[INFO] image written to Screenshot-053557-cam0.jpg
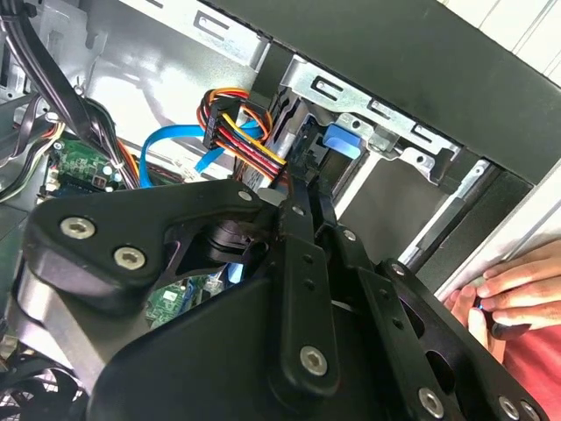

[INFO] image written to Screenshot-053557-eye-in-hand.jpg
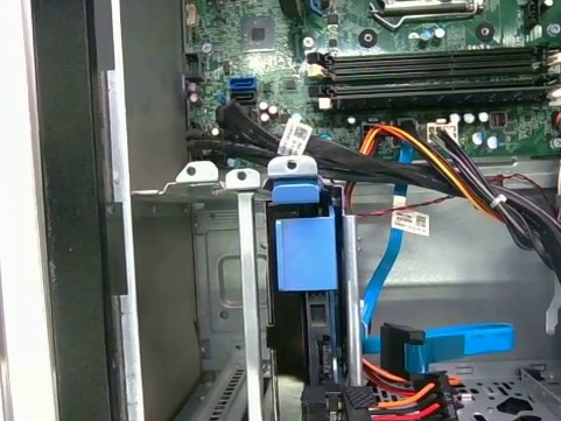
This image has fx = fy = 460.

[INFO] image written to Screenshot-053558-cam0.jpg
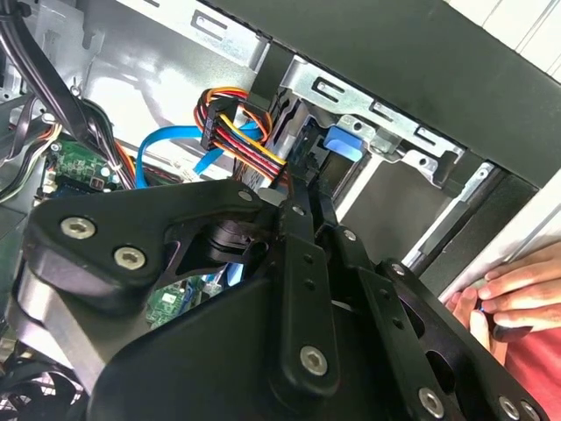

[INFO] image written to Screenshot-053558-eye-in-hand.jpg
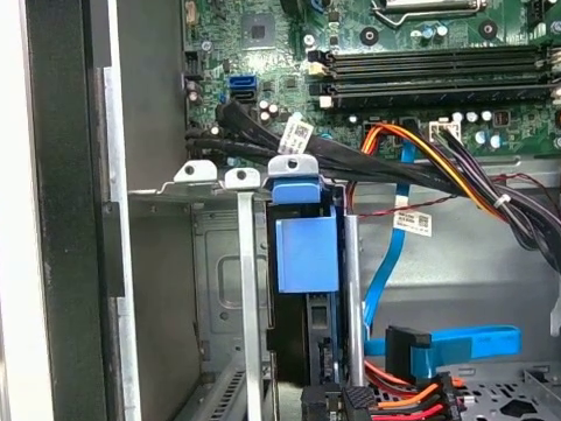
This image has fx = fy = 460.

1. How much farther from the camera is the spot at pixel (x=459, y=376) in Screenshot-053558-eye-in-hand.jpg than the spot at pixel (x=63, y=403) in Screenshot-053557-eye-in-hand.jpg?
151 mm
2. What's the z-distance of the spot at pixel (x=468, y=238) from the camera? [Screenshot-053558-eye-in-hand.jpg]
309 mm
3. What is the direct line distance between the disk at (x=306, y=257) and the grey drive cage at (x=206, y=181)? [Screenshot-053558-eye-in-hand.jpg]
44 mm
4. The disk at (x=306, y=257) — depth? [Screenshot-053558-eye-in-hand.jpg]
161 mm
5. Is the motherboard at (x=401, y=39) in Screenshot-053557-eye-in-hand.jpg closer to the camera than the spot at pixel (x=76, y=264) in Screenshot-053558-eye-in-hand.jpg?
no
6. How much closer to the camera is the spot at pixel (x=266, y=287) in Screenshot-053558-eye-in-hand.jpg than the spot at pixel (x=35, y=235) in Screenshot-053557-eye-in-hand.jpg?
175 mm
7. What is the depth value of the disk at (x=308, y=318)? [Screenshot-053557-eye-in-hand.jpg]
170 mm
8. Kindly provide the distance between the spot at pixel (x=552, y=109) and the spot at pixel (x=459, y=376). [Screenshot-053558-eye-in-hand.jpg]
186 mm
